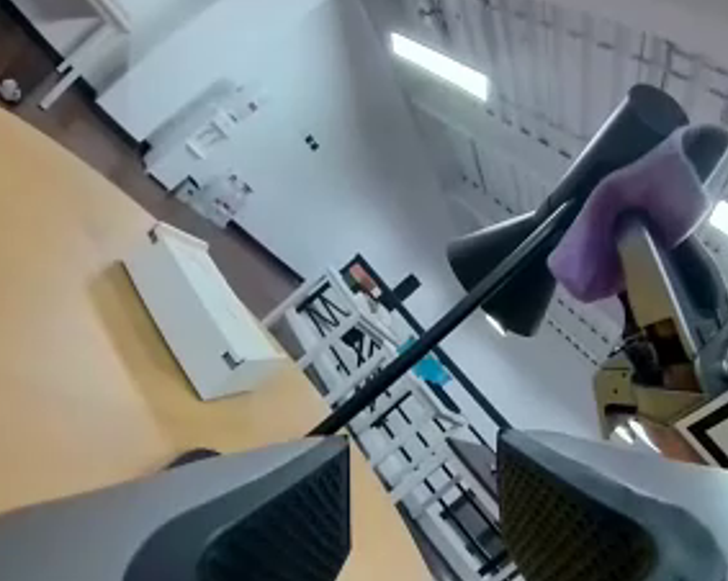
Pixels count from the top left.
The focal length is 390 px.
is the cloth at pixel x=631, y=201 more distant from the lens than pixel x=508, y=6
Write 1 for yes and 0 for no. 0
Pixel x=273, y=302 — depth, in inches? That's 158.0 in.
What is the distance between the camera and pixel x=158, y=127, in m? 3.086 m, roughly.
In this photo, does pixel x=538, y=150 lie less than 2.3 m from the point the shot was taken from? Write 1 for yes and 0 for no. 0
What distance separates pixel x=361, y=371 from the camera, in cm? The camera is 257.5 cm from pixel x=361, y=371.
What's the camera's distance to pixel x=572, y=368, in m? Looks like 4.121 m.
